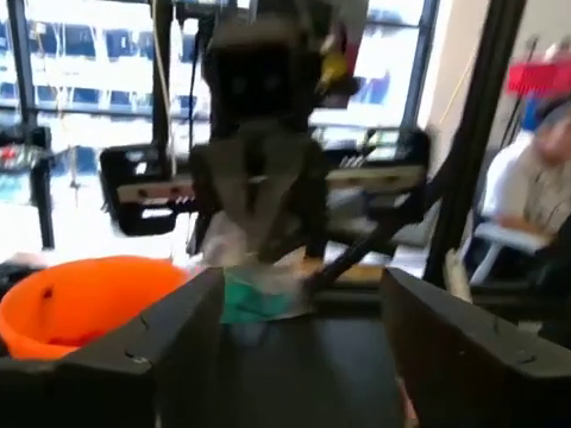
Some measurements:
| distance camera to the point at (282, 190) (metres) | 0.18 |
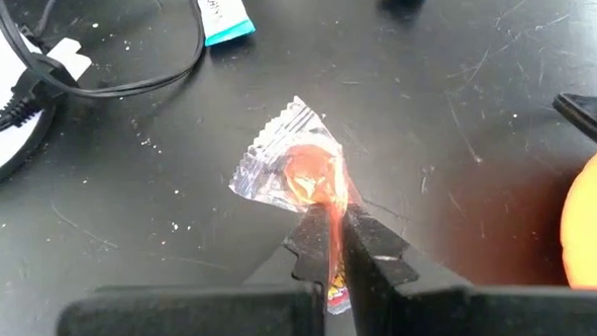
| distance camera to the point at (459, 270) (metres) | 0.19 |
